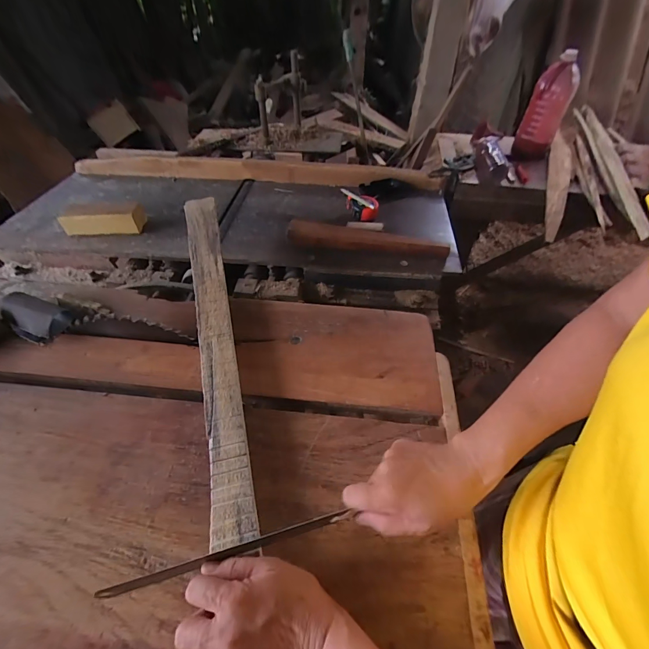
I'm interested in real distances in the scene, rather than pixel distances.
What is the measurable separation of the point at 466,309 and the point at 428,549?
1551mm

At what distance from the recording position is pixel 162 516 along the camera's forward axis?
0.351 metres

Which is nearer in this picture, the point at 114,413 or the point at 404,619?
the point at 404,619

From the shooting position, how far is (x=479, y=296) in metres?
1.779

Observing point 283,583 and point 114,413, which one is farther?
point 114,413

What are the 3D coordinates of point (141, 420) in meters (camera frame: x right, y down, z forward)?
(-0.230, 0.121, 0.426)

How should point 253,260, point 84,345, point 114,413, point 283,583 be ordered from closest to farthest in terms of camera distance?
point 283,583 → point 114,413 → point 84,345 → point 253,260

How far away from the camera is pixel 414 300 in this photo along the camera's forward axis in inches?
28.21

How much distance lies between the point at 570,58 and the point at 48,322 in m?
1.820

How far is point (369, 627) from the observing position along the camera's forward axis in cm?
29.4

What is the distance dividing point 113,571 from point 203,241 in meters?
0.504

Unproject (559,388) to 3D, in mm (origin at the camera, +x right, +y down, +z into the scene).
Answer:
(212, 58, 306)

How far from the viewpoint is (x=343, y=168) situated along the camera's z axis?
0.932m

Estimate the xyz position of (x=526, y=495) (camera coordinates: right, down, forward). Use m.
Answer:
(0.204, 0.173, 0.342)

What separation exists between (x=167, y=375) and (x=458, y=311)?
153.4cm

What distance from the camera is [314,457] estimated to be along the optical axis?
390 mm

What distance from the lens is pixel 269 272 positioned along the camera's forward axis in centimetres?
75.5

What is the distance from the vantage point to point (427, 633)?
29.1 centimetres

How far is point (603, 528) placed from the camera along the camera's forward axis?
20.5 centimetres

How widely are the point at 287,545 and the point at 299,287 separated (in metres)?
0.492

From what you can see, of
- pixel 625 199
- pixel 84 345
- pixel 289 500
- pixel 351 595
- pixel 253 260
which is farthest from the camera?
pixel 625 199

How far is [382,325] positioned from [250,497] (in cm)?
30.4

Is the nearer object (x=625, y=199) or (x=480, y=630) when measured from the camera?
(x=480, y=630)
